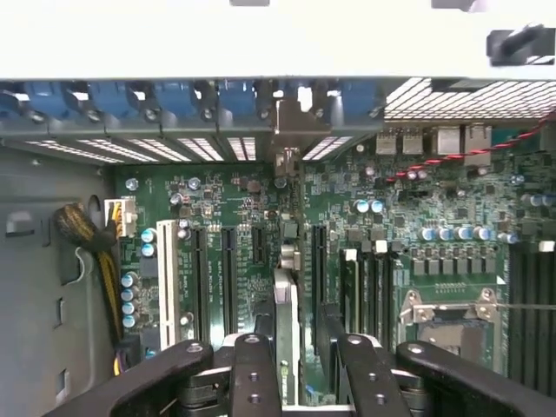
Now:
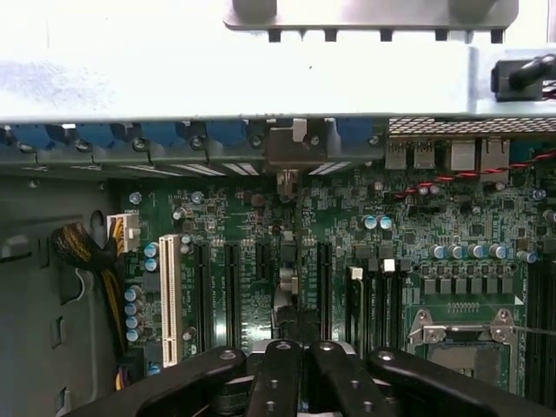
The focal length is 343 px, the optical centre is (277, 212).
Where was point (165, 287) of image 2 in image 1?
[163, 271]
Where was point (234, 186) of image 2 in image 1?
[231, 172]
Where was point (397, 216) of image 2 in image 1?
[387, 201]
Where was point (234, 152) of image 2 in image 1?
[243, 124]
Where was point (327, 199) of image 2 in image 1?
[321, 184]
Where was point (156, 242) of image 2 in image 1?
[153, 228]
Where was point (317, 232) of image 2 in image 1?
[311, 216]
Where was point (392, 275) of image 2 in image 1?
[384, 257]
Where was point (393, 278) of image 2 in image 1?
[384, 260]
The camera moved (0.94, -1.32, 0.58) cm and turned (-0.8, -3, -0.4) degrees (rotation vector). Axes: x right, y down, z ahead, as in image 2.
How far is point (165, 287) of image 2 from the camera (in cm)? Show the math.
In image 1: (163, 271)
Lens distortion: small
Corrected for the turn = (163, 271) rotated by (0.8, 3, 0.4) degrees = (182, 264)
Disparity in y = 264 − 287 = -23 px
Pixels from centre = 264 − 212 = 52 px
Depth = (focal length × move down − pixels from centre × move ahead) ÷ disparity = (343 × (-1.32) − 52 × 0.58) ÷ (-23) = (-452.76 − 30.16) ÷ (-23) = -482.92 ÷ (-23) = 21.0 cm
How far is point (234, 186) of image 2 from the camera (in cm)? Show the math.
In image 1: (231, 172)
Lens distortion: small
Corrected for the turn = (231, 172) rotated by (0.8, 3, 0.4) degrees = (249, 167)
Disparity in y = 167 − 186 = -19 px
Pixels from centre = 167 − 212 = -45 px
Depth = (focal length × move down − pixels from centre × move ahead) ÷ disparity = (343 × (-1.32) − (-45) × 0.58) ÷ (-19) = (-452.76 − (-26.1)) ÷ (-19) = -426.66 ÷ (-19) = 22.5 cm
